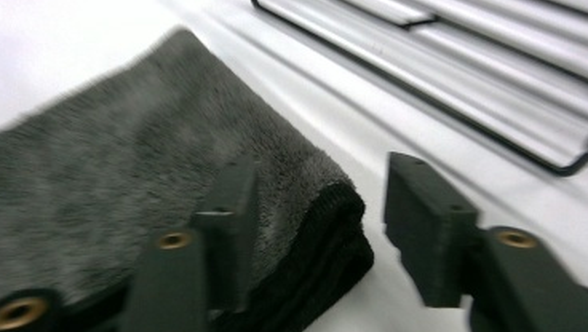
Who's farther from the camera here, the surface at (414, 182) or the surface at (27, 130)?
the surface at (27, 130)
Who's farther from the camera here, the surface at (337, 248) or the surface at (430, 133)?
the surface at (430, 133)
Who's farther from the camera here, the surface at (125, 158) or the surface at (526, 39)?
the surface at (526, 39)
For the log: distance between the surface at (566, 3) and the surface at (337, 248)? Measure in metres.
Roughly 0.218 metres in a straight line.
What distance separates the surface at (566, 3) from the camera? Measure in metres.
Somewhere near 0.200 metres.
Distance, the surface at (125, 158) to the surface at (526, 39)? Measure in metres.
Approximately 0.212 metres.
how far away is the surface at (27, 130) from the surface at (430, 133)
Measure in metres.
Roughly 0.189 metres.
